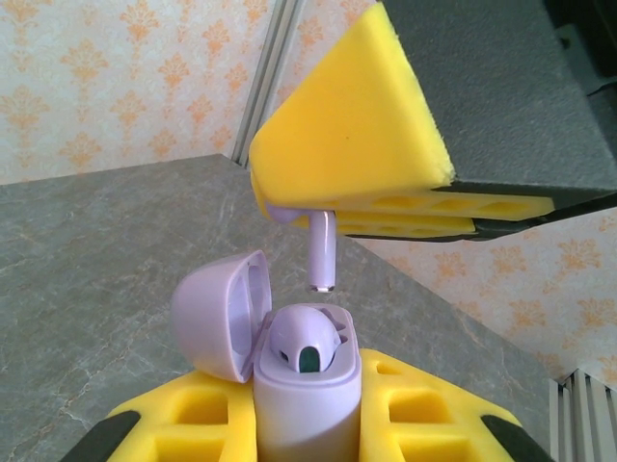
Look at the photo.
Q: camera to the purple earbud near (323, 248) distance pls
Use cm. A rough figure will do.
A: 9
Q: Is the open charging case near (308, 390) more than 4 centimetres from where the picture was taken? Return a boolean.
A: True
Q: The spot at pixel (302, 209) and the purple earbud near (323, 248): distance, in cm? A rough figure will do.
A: 1
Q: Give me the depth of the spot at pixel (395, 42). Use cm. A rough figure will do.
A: 7
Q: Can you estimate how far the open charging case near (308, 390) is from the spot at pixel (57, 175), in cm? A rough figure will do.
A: 60
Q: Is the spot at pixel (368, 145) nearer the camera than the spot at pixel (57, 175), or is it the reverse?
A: spot at pixel (368, 145)
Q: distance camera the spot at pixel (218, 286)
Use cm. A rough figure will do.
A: 7
